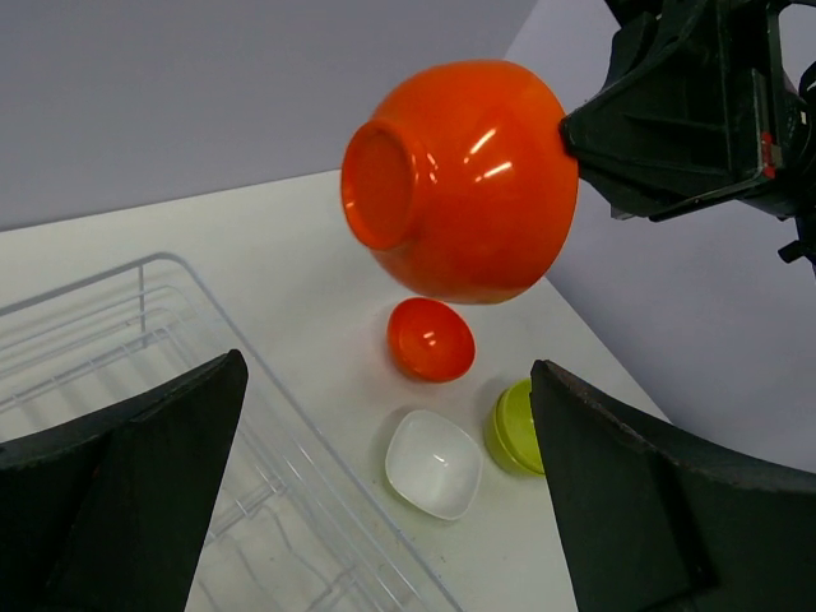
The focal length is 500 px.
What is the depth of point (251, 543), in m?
0.437
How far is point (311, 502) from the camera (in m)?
0.478
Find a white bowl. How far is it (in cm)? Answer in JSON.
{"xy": [431, 458], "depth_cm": 55.0}
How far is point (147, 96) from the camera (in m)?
0.479
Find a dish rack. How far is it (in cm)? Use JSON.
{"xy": [298, 541], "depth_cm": 45.5}
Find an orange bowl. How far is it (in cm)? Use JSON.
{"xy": [460, 175], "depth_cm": 18.2}
